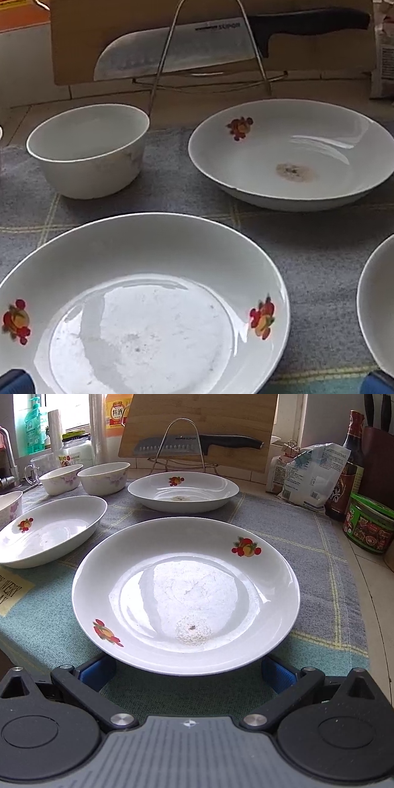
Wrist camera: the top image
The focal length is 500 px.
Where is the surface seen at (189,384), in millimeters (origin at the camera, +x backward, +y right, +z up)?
(-257, -4, -101)

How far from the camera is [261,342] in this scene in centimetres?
26.2

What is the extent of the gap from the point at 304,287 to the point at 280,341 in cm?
8.0

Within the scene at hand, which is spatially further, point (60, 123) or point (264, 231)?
point (60, 123)

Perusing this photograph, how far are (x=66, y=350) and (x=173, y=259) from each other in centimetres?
9.5

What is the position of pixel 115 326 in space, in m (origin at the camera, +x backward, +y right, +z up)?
(-0.298, -0.050, -0.079)

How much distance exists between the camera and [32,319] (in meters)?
0.297

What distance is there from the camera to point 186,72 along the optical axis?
525 millimetres

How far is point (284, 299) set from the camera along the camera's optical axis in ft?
0.881

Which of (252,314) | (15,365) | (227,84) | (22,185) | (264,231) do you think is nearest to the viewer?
(15,365)

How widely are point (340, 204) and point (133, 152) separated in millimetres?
168

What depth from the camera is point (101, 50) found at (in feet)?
1.689

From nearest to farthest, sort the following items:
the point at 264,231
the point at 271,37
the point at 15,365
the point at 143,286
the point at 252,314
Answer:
the point at 15,365 < the point at 252,314 < the point at 143,286 < the point at 264,231 < the point at 271,37

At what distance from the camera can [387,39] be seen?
0.545 metres

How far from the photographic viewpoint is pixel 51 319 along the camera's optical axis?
302 mm

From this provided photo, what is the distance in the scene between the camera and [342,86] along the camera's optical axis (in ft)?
2.009

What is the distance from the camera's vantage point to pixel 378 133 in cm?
43.2

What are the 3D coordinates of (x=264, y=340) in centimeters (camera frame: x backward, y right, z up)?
(-26.2, 3.7, -7.8)

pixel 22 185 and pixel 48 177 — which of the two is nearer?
pixel 48 177

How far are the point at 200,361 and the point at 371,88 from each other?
0.423m

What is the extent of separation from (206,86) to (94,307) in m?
0.376

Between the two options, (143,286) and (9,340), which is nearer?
(9,340)

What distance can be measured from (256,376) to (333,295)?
0.101 metres
